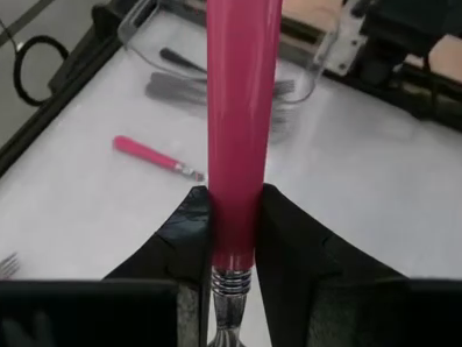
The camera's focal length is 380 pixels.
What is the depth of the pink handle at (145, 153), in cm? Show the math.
Physical span: about 9.3 cm
Edge pixels: (115, 139), (176, 168)
Span in pixels = sqrt((176 - 115)^2 + (168 - 139)^2) = 68 px
Distance = focal length * physical span / span in pixels = 380 * 9.3 / 68 = 52.0 cm
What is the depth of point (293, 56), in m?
0.58
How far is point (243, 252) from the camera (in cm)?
9.8
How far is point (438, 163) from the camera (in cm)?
48.7
